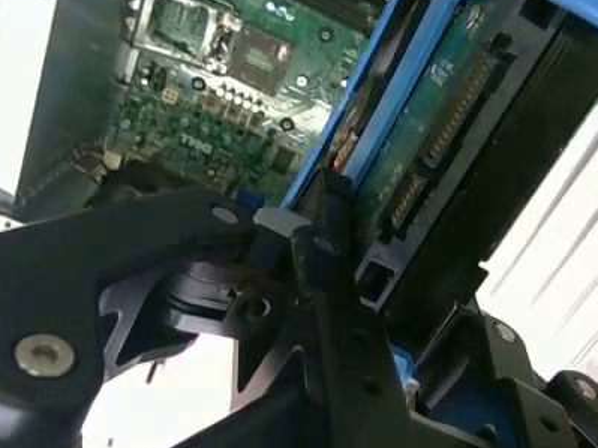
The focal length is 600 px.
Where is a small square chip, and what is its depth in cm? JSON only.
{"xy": [261, 54], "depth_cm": 44.7}
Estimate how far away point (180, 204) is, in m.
0.106
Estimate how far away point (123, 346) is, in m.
0.098
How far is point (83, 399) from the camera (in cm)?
6.4
